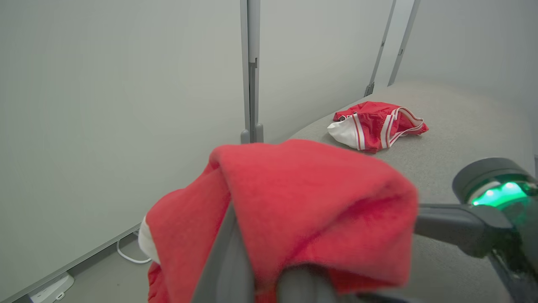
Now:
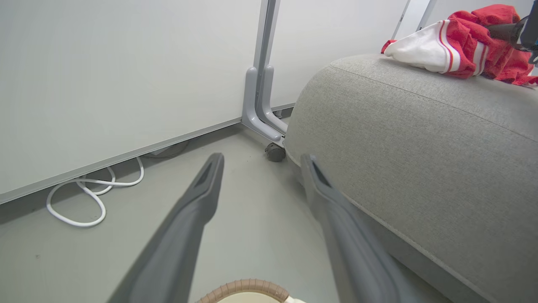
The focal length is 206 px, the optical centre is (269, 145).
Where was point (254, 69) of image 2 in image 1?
[246, 131]
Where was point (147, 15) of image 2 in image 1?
[168, 128]
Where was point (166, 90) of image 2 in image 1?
[185, 164]
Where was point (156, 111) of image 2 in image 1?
[180, 179]
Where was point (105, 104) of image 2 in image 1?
[148, 184]
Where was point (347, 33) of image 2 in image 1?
[327, 78]
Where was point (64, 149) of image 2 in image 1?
[126, 215]
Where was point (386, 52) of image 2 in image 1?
[326, 133]
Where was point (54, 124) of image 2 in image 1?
[120, 203]
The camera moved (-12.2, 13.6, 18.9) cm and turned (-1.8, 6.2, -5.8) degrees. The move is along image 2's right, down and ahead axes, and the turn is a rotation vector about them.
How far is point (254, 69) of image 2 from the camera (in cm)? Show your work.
Same point in image 1: (246, 131)
Lens distortion: small
Corrected for the turn = (246, 131) rotated by (1.8, -6.2, 5.8) degrees = (225, 121)
Shift in y = 121 - 69 = 52 px
Pixels from centre = 121 - 145 = -24 px
Depth = (focal length * move down - pixels from centre * move ahead) / shift = (206 * 13.6 - (-24) * 18.9) / 52 = (2801.6 - (-453.6)) / 52 = 3255.2 / 52 = 62.6 cm
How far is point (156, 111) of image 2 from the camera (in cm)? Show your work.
Same point in image 1: (180, 179)
Lens distortion: small
Corrected for the turn = (180, 179) rotated by (1.8, -6.2, 5.8) degrees = (150, 163)
Shift in y = 163 - 111 = 52 px
Pixels from centre = 163 - 145 = 18 px
Depth = (focal length * move down - pixels from centre * move ahead) / shift = (206 * 13.6 - 18 * 18.9) / 52 = (2801.6 - 340.2) / 52 = 2461.4 / 52 = 47.3 cm
